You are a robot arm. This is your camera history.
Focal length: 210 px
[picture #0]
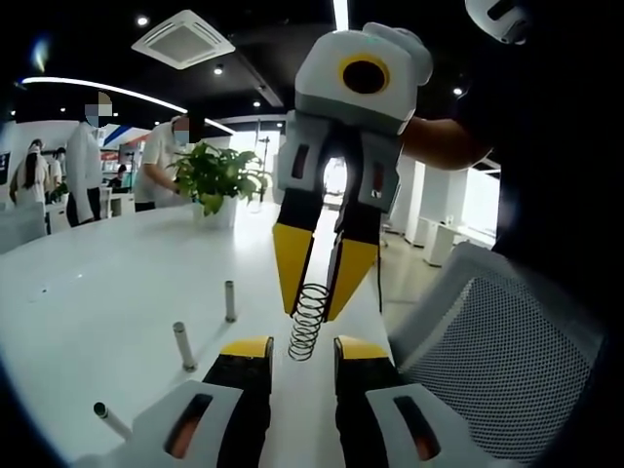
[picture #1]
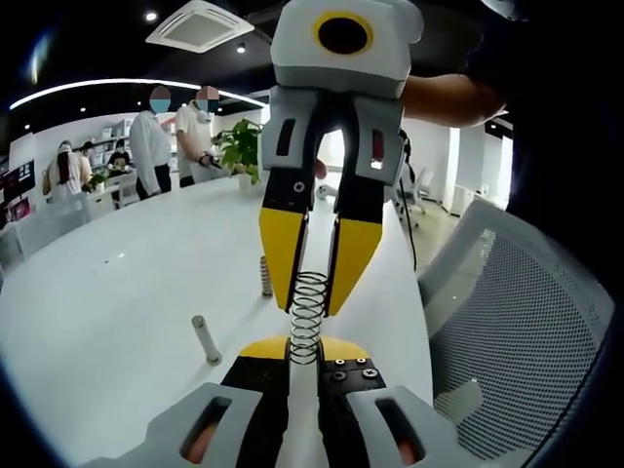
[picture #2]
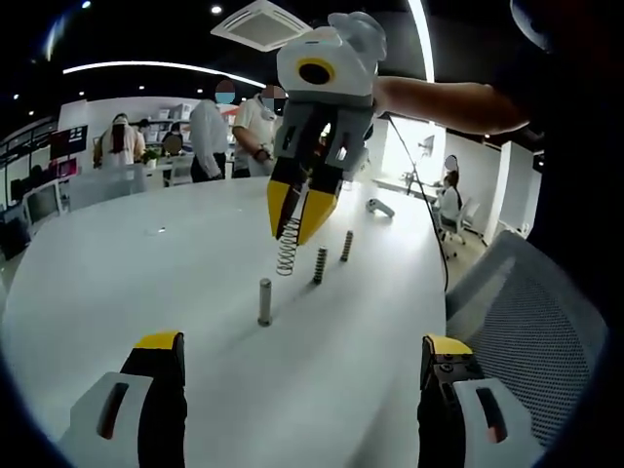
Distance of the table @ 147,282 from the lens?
approximately 23.2cm
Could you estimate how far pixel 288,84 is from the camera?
approximately 13.2cm
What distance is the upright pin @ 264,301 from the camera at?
approximately 20.1cm
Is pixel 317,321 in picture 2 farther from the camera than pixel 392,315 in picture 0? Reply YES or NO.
NO
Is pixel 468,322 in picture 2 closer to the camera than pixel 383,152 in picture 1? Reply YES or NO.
NO
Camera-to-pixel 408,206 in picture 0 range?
approximately 464.3cm
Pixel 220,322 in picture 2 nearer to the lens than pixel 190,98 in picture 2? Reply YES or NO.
YES
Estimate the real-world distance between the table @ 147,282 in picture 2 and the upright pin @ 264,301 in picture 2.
approximately 19.3cm
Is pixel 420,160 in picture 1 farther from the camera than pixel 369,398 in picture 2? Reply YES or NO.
YES
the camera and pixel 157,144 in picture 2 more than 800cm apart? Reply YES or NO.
NO
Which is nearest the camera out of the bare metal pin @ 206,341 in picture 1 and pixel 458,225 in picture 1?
the bare metal pin @ 206,341 in picture 1
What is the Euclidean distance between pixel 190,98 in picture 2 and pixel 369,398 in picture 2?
approximately 567.4cm
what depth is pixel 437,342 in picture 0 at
approximately 19.0cm
